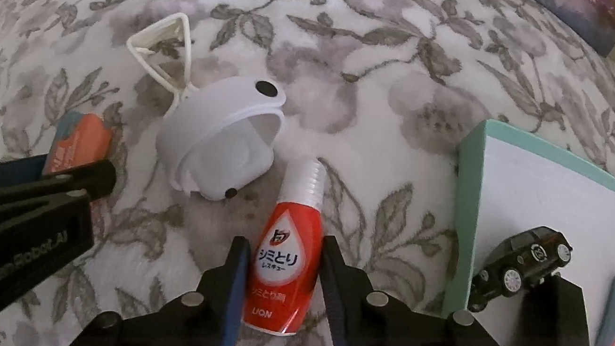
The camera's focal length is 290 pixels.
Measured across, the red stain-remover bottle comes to 0.9 inches.
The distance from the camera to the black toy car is 3.4 inches.
